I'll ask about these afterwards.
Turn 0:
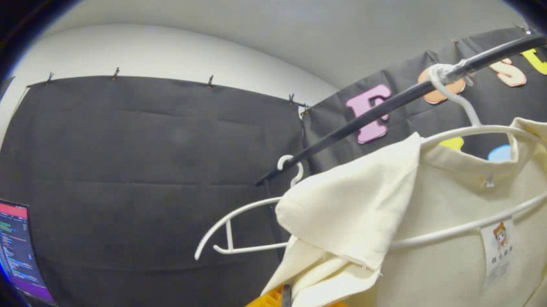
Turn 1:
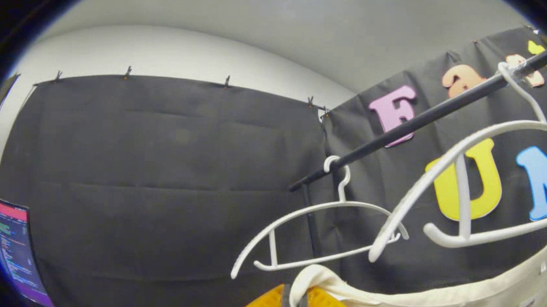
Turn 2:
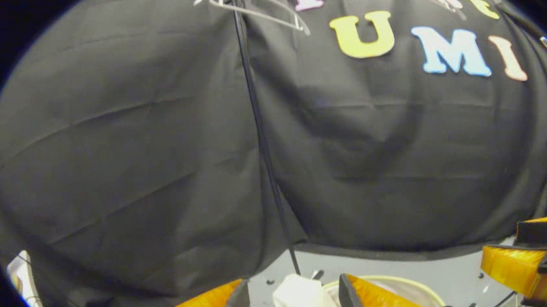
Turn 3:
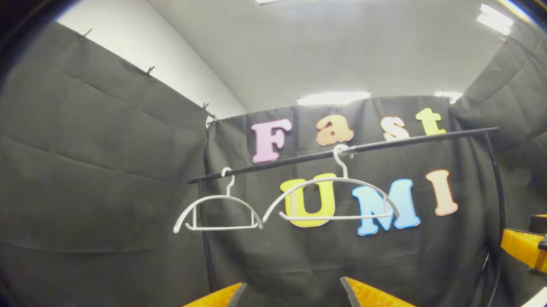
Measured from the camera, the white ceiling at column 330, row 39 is 91 in away.
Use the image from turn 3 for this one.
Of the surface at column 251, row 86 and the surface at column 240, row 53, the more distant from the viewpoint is the surface at column 251, row 86.
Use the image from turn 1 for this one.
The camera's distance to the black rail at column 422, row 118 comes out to 8 in.
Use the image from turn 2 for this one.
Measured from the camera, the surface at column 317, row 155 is 39 in away.
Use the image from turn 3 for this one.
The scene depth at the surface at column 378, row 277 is 28 in.
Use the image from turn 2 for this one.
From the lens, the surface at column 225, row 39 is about 39 in away.
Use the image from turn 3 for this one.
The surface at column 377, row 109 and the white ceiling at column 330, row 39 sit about 68 in from each other.
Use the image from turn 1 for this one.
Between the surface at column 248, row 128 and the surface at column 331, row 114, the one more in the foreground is the surface at column 248, row 128.
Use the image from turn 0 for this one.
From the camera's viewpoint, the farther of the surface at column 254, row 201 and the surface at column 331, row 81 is the surface at column 331, row 81.
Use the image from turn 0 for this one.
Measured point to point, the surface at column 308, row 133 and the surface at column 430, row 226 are 50 in apart.
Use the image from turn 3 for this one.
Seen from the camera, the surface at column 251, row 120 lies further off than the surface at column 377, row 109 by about 12 in.
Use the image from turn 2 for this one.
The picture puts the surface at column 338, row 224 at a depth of 40 in.
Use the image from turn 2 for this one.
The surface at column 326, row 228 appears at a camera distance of 42 in.
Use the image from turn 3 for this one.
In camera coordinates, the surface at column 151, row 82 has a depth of 45 in.
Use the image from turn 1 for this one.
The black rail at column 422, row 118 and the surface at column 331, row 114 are 49 in apart.
